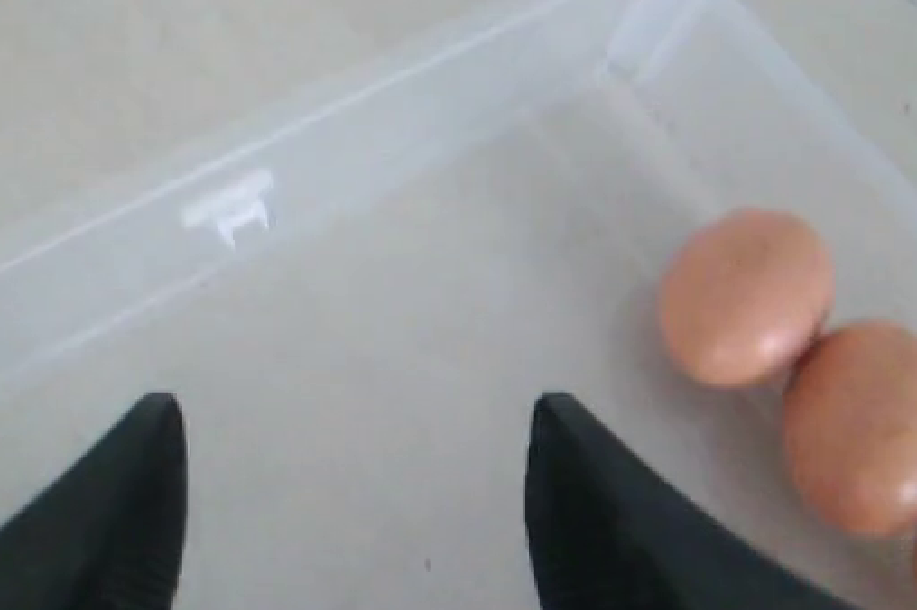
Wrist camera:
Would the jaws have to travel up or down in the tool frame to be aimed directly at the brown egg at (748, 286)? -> You'd move down.
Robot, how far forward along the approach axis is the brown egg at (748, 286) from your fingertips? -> I'd say 12.9 cm.
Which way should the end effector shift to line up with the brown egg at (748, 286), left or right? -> Confirmed: right.
